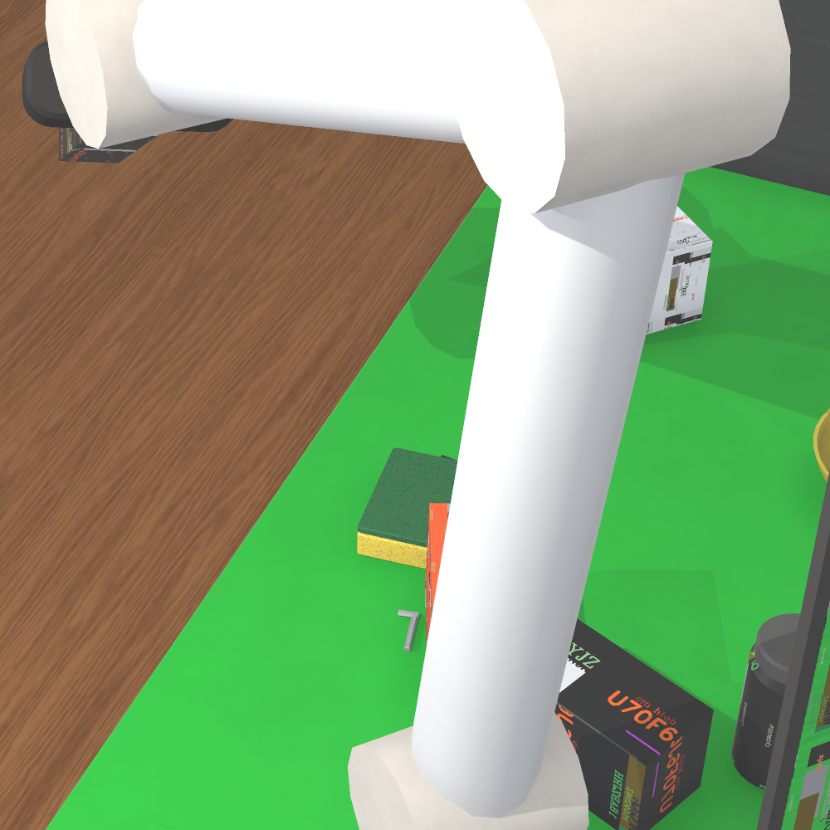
Operator: More than 1 metre between the camera and the box @ x=630, y=732?
Robot: Yes.
Operator: Q: distance between the hex key @ x=411, y=628 and the sponge @ x=404, y=506?
Robot: 0.11 metres.
Operator: I wonder if the sponge @ x=404, y=506 is further away from the camera than the surface at x=373, y=163.
Robot: No.
Operator: whats closer to the camera the hex key @ x=411, y=628 or the surface at x=768, y=290
Robot: The hex key @ x=411, y=628.
Operator: Distance of the box @ x=630, y=732 relative to the surface at x=793, y=48?
Robot: 0.78 metres.
Operator: What's the range from the camera to the surface at x=427, y=479?
Robot: 1.70 metres.
Operator: Which one's further back, the surface at x=593, y=739 or the surface at x=552, y=186?
Robot: The surface at x=593, y=739.
Operator: what is distance of the surface at x=793, y=48 to the camera
Robot: 1.99 metres.
